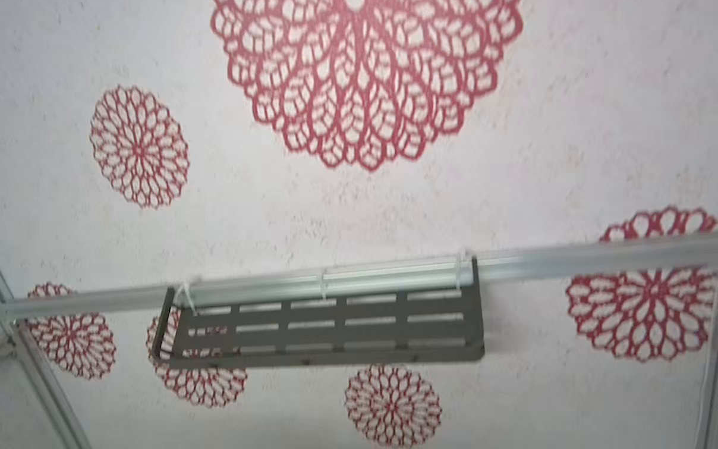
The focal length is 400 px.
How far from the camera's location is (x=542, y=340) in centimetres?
57.6

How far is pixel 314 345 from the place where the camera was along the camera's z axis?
22.05 inches

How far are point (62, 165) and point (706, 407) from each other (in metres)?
1.027

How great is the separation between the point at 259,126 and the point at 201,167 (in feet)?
0.376

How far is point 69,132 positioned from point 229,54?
30.4cm

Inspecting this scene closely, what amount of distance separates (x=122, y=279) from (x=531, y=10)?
72.8cm

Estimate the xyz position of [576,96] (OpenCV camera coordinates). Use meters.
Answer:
(0.250, -0.134, 0.479)

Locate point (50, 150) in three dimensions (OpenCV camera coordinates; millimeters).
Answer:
(-499, -108, 649)

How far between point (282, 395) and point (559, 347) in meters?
0.477

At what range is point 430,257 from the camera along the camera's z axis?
1.881 ft

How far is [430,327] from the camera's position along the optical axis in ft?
1.730

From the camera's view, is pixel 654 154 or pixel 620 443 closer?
pixel 654 154

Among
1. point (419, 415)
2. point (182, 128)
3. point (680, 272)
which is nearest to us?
point (680, 272)

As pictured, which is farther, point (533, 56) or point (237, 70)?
point (237, 70)

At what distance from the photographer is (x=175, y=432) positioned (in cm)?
80.2

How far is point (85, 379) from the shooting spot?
2.650 ft

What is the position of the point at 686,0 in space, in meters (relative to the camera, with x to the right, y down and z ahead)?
(0.332, -0.208, 0.431)

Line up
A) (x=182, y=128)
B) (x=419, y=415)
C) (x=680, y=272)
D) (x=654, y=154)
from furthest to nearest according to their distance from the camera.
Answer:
(x=419, y=415), (x=182, y=128), (x=680, y=272), (x=654, y=154)

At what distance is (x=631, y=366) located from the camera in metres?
0.557

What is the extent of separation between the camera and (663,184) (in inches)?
19.03

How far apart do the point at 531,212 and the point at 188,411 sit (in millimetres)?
725

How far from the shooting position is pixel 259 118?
22.19 inches

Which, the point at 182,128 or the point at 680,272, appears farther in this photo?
the point at 182,128
